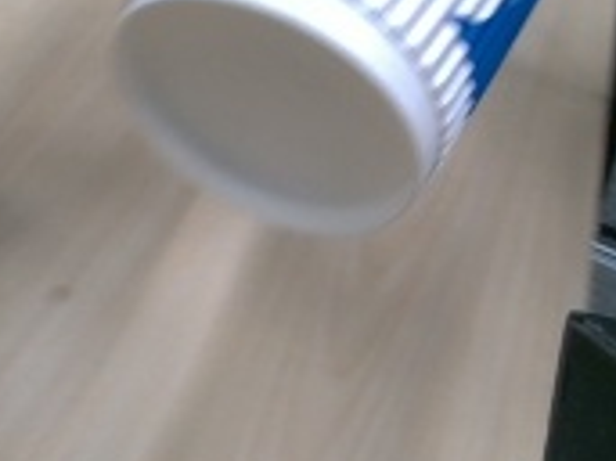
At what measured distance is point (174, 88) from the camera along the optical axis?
0.134 meters

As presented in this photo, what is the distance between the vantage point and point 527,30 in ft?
1.330

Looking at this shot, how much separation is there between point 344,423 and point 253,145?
103 millimetres

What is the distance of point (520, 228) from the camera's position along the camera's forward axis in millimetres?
298

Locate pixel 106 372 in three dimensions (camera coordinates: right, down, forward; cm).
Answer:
(-5.4, 3.8, 20.1)

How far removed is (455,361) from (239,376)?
0.070m

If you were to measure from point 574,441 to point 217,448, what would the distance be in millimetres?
119

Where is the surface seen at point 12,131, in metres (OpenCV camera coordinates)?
(-0.098, -0.033, 0.251)

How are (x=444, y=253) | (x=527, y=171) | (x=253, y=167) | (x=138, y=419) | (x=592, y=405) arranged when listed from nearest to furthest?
(x=592, y=405) < (x=253, y=167) < (x=138, y=419) < (x=444, y=253) < (x=527, y=171)

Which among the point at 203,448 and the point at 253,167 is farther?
the point at 203,448

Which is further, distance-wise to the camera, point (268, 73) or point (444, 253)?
point (444, 253)

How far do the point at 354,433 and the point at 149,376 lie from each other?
0.058 m

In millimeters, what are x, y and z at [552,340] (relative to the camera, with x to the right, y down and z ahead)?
(77, 36, 263)

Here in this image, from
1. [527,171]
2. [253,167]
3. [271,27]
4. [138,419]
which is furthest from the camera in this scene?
[527,171]

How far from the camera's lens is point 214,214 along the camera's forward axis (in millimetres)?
254

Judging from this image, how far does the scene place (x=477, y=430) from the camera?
0.229 meters

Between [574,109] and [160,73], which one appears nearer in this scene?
[160,73]

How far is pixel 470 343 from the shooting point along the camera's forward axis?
0.251m

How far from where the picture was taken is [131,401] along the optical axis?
19.8 cm

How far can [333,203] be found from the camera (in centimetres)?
14.3

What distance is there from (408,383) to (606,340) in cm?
14.4

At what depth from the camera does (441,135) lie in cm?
12.8

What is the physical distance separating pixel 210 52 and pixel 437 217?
0.175 metres
